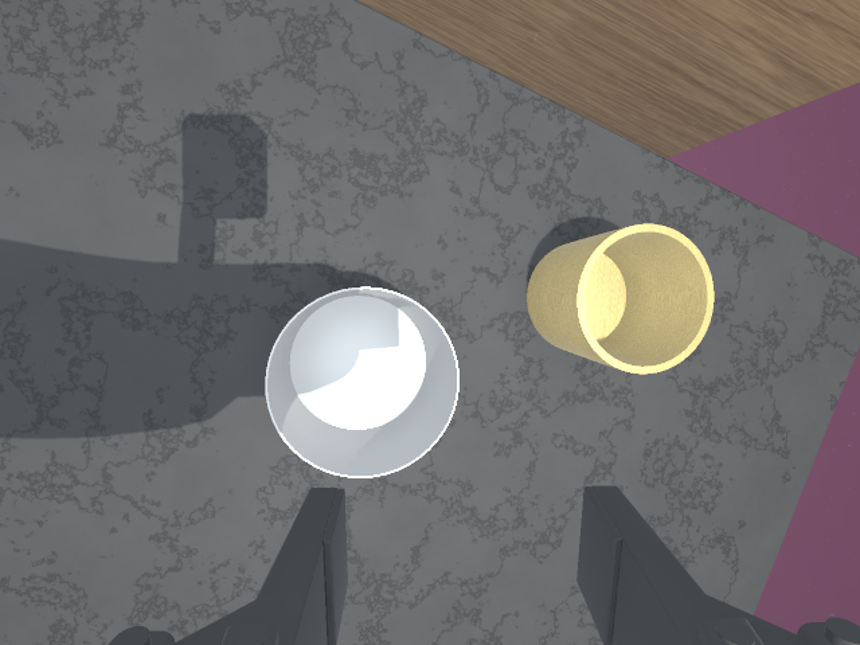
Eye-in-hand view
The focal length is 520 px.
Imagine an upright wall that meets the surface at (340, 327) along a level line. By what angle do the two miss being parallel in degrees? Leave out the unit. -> 90
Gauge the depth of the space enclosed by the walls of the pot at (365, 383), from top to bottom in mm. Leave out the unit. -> 89
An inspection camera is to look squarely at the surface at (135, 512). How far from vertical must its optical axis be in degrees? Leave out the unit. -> 0
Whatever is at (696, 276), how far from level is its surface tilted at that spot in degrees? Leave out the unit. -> 88
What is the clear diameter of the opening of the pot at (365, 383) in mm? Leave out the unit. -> 116
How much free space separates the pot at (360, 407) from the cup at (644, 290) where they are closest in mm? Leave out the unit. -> 82
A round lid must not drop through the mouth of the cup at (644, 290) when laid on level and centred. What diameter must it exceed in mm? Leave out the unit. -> 89
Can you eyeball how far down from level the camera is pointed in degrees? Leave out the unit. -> 79
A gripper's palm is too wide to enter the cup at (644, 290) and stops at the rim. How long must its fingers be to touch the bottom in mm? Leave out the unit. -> 95
